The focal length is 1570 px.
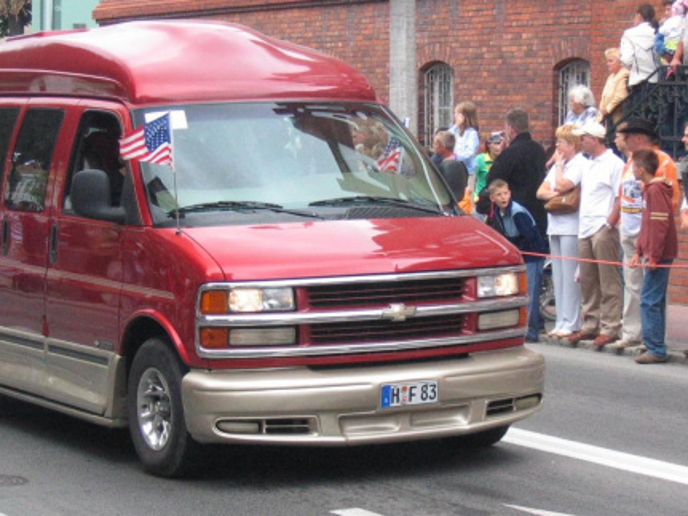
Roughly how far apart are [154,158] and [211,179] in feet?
1.10

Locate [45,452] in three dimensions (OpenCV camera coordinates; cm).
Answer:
(-178, 116, 933)

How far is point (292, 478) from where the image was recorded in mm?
8524

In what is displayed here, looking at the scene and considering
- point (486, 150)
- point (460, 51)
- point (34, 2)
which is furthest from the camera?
point (34, 2)

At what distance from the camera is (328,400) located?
791cm

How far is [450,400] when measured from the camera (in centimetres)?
827

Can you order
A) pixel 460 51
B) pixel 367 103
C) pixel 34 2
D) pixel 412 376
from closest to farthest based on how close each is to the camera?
pixel 412 376 < pixel 367 103 < pixel 460 51 < pixel 34 2

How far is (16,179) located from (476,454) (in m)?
3.43

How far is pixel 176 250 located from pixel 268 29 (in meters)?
20.1

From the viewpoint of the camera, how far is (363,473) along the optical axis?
8640 millimetres

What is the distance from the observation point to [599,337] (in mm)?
14370

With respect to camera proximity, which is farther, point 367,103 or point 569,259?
point 569,259

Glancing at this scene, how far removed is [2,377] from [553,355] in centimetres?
574

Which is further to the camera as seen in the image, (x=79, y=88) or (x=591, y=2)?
(x=591, y=2)

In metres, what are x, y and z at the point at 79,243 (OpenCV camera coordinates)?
(-1.54, -0.08, 9.13)

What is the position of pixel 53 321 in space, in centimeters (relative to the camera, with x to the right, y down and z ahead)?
(-174, 38, 939)

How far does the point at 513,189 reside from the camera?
15.5 meters

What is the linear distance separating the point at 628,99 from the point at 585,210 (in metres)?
4.34

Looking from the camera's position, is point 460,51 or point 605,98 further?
point 460,51

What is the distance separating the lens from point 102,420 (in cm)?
887

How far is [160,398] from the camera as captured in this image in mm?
8442

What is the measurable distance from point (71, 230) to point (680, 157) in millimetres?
10530

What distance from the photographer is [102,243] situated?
8.88 metres
